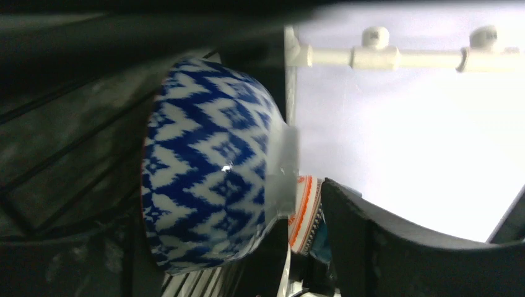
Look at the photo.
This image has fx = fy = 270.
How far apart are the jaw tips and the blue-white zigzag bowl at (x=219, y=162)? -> 0.060 metres
